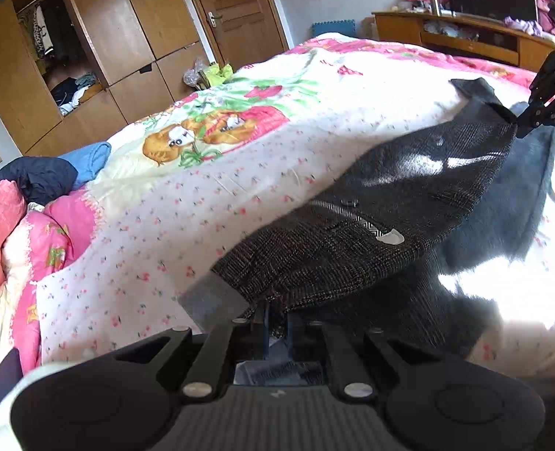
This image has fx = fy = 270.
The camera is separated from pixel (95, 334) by 25.5 cm.
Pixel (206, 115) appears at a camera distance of 68.5 cm.
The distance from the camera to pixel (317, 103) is 60.6 cm.
